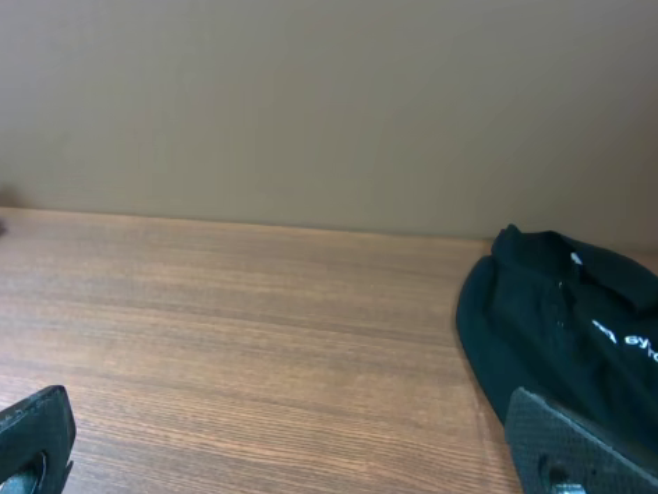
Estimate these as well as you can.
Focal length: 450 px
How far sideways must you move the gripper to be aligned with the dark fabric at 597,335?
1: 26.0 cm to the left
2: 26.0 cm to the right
2
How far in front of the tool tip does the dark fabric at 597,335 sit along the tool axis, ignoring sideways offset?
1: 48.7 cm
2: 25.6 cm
2
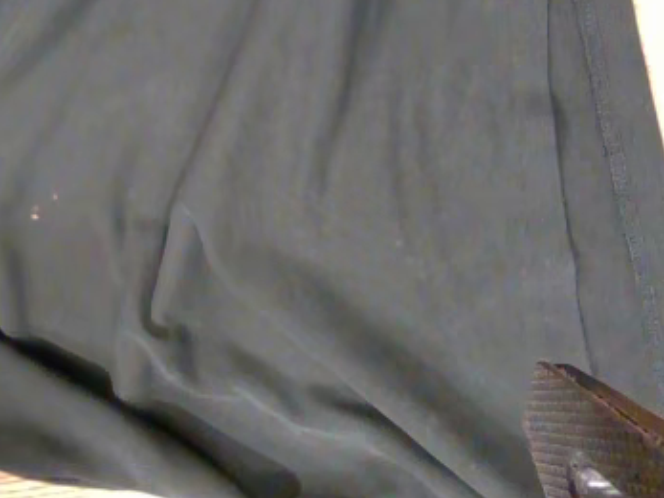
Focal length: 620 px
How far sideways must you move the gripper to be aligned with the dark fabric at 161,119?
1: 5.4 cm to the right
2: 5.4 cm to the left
2
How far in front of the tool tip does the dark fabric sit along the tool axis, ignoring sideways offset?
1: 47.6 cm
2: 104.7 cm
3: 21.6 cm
3
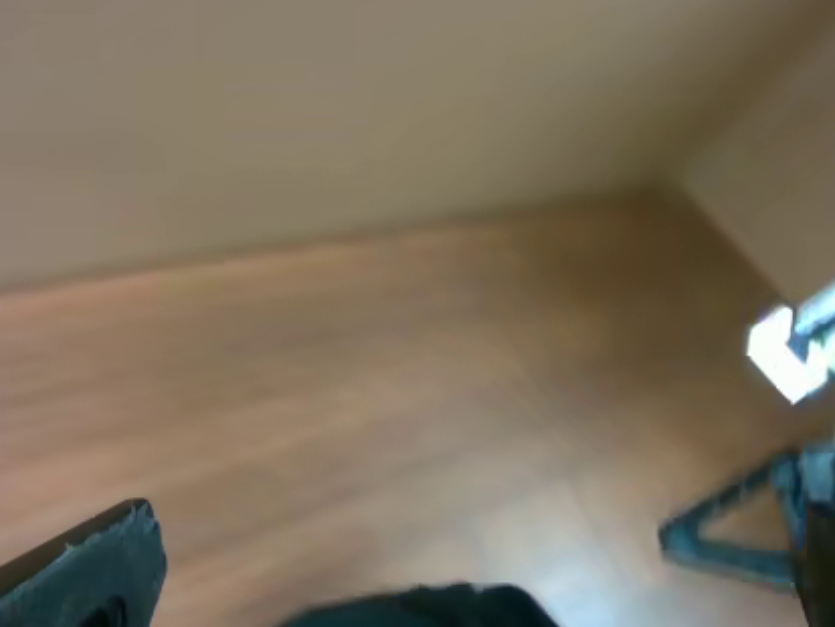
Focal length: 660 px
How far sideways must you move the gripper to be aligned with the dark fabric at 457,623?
1.6 cm to the left
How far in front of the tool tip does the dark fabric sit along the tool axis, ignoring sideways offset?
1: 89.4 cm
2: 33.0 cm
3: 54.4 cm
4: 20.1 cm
4
